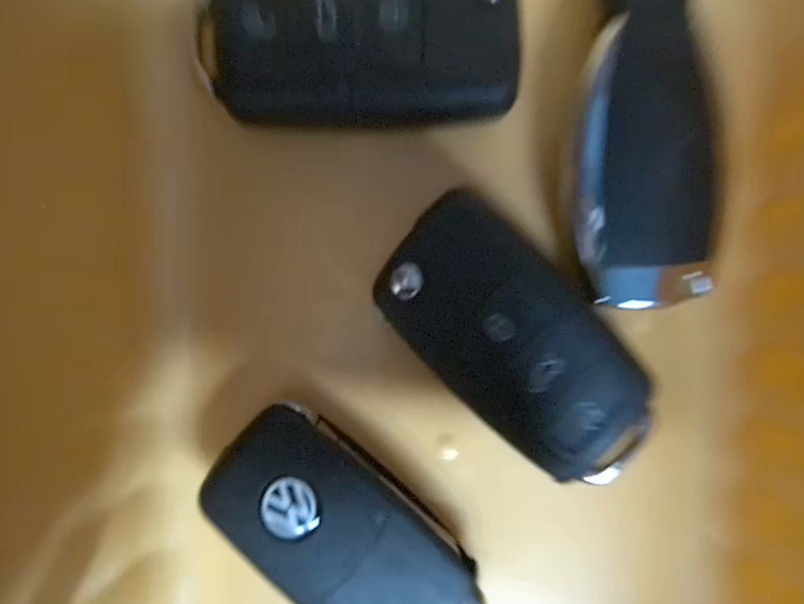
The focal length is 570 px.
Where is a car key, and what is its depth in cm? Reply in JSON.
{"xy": [509, 335], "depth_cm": 12.8}
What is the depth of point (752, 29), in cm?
13.6
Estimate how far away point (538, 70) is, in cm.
13.5
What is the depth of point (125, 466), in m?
0.13
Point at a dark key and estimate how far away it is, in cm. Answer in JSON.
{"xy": [368, 34], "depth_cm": 12.3}
